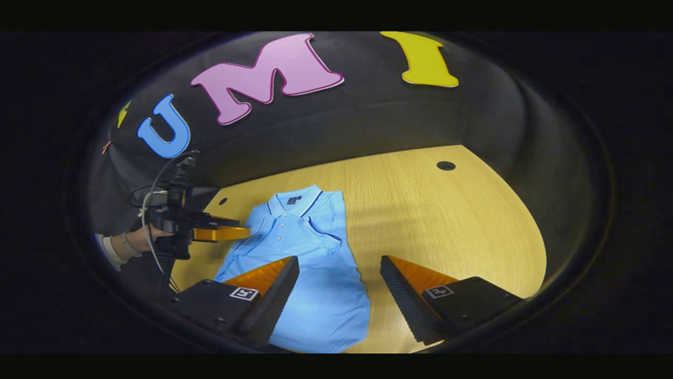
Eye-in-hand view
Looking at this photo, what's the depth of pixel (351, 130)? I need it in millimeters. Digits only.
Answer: 455
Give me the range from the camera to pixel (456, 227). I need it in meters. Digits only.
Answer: 0.263
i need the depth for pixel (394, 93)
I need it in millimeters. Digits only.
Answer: 319
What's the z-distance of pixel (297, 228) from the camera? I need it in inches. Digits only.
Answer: 15.0
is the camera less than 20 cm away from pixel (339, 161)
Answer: no
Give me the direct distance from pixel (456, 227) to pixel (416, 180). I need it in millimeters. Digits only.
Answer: 195
